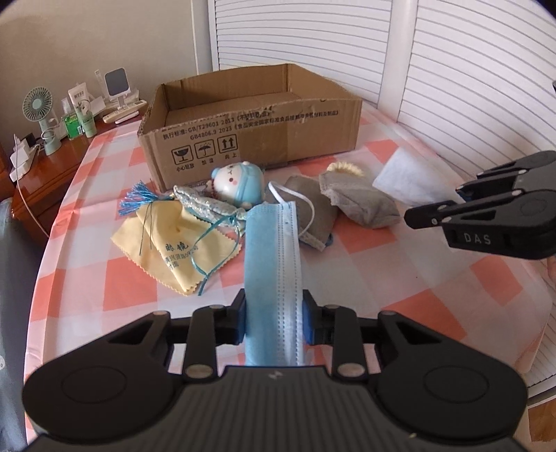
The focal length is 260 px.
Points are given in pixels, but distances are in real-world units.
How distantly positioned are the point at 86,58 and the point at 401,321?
1049 mm

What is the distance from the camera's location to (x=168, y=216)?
0.725ft

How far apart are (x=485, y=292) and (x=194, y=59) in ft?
3.72

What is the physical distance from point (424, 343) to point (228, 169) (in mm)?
207

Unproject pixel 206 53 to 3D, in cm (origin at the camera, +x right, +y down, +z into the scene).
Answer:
(-28.1, -72.7, 83.3)

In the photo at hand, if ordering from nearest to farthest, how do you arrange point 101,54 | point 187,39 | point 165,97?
point 165,97 → point 101,54 → point 187,39

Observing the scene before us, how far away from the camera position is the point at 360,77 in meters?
0.49

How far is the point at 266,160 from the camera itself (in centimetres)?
29.0

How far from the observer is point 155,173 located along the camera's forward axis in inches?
9.81

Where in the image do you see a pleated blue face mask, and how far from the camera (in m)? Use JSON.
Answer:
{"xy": [269, 264], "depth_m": 0.155}

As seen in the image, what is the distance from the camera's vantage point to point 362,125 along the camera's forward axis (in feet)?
1.27

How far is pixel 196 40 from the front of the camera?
2.544 feet

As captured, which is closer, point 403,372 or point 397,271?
point 403,372

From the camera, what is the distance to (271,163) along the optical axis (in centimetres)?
29.6

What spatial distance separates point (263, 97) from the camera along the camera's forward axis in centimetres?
44.5

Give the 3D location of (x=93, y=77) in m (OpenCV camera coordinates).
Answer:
(-0.639, -0.549, 0.614)

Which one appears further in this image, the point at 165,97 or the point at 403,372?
the point at 165,97

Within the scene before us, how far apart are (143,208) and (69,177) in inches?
16.68
